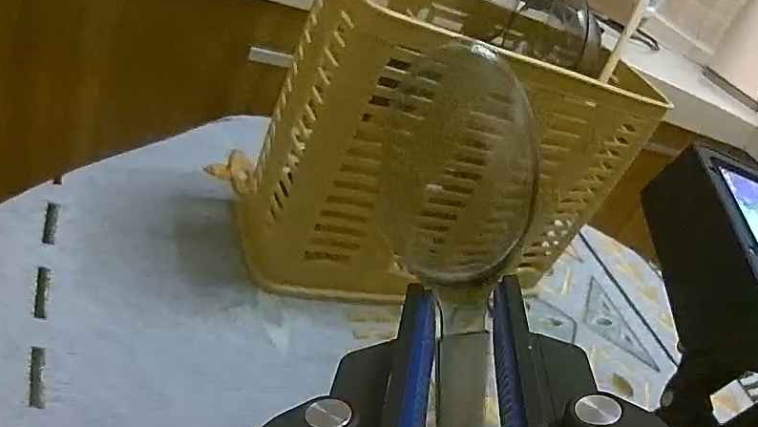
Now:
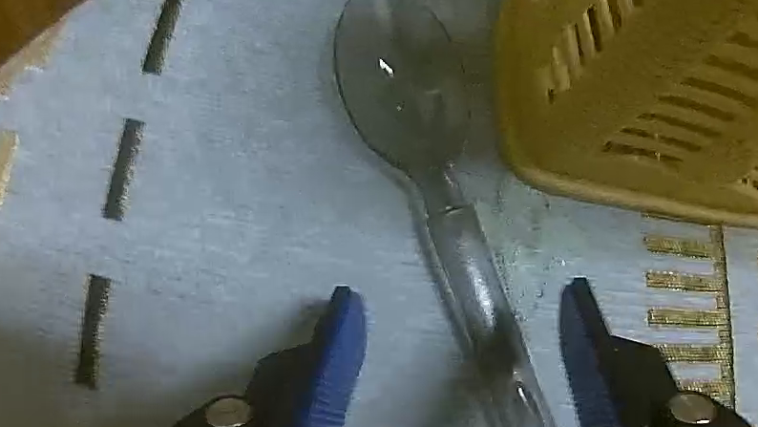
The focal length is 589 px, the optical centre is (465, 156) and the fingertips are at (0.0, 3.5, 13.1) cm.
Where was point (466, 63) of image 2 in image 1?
[221, 237]
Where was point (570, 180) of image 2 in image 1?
[292, 285]
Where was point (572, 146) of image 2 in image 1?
[286, 260]
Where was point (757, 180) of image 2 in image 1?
[400, 261]
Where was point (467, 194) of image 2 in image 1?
[236, 301]
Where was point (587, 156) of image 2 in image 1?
[297, 263]
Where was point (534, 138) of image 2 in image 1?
[265, 265]
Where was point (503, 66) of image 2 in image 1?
[243, 233]
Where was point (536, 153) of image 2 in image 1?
[268, 272]
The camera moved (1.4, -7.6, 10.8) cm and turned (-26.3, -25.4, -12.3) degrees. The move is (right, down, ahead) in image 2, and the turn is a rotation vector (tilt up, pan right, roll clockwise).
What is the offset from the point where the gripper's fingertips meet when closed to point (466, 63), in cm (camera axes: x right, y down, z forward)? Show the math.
In image 1: (221, 237)
Lens distortion: large, but it has little effect on this depth
Corrected for the turn = (221, 237) rotated by (26.3, 25.4, 12.3) degrees = (510, -65)
Parallax in y = -65 - 63 = -128 px
Pixels from centre = -65 - 156 = -221 px
Depth = (focal length × move down - pixels from centre × move ahead) / parallax = (589 × (-7.6) - (-221) × 10.8) / (-128) = (-4476.4 - (-2386.8)) / (-128) = -2089.6 / (-128) = 16.3 cm
Right of the camera = (x - centre x) × depth / focal length = (466 - 465) × 16.3 / 589 = 0.0 cm
Down from the camera = (y - centre y) × depth / focal length = (63 - 156) × 16.3 / 589 = -2.6 cm
Offset = (right, down, depth) - fingertips = (0.0, -2.6, 16.3) - (0.0, 3.5, 13.1) = (0.0, -6.1, 3.2) cm
Would closing now pinch that exact spot? no
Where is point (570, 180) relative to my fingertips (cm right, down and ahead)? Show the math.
In image 1: (292, 285)
Lens distortion: small
Corrected for the turn = (292, 285) rotated by (26.3, 25.4, 12.3) degrees = (568, -4)
Parallax in y = -4 - 180 = -184 px
Pixels from centre = -4 - 156 = -160 px
Depth = (focal length × move down - pixels from centre × move ahead) / parallax = (589 × (-7.6) - (-160) × 10.8) / (-184) = (-4476.4 - (-1728)) / (-184) = -2748.4 / (-184) = 14.9 cm
Right of the camera = (x - centre x) × depth / focal length = (570 - 465) × 14.9 / 589 = 2.7 cm
Down from the camera = (y - centre y) × depth / focal length = (180 - 156) × 14.9 / 589 = 0.6 cm
Offset = (right, down, depth) - fingertips = (2.7, 0.6, 14.9) - (0.0, 3.5, 13.1) = (2.7, -2.9, 1.8) cm
Would closing now pinch that exact spot? no
